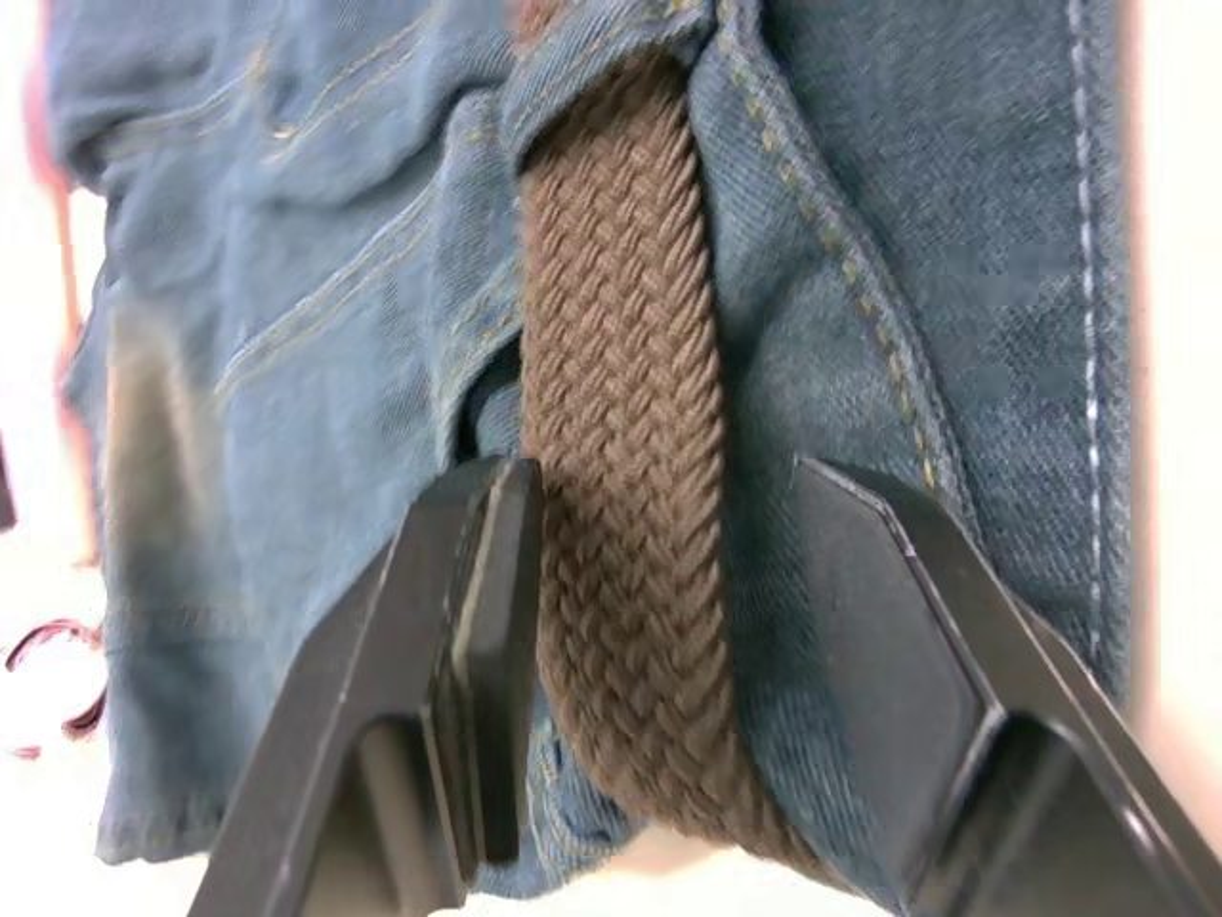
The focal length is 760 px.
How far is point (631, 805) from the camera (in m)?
0.09
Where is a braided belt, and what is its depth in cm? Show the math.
Pixel: (623, 383)
Edges: (562, 116), (703, 836)
Apparent span = √((703 − 562)² + (836 − 116)²) = 734 px
Actual span ≈ 8.8 cm
Distance from the camera = focal length × actual span ÷ apparent span = 760 × 8.8 ÷ 734 = 9.1 cm
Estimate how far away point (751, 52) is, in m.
0.10
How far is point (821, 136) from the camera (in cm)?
9.7
